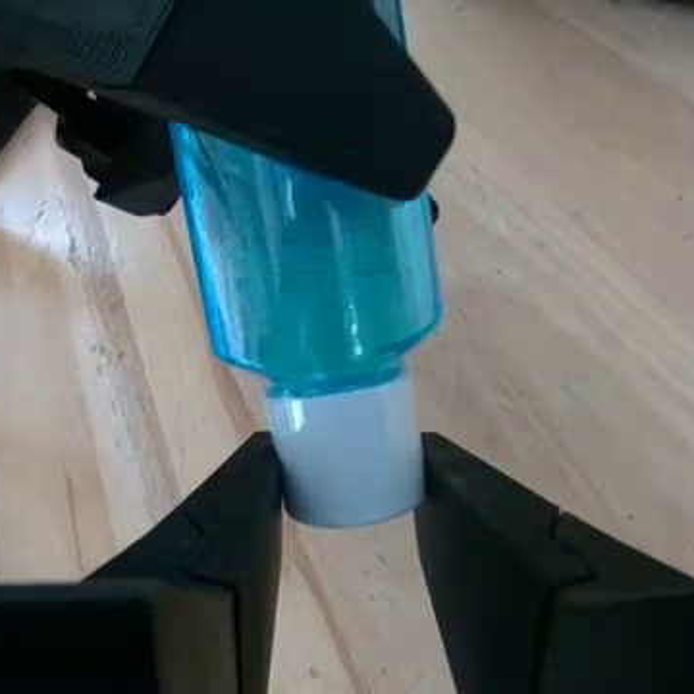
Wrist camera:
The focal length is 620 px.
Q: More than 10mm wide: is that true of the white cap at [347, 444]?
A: Yes.
